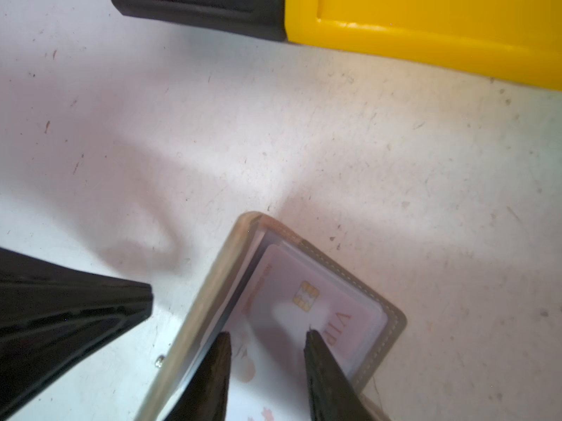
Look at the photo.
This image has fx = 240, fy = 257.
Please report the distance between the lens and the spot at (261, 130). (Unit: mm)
135
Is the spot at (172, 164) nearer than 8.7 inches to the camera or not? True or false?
True
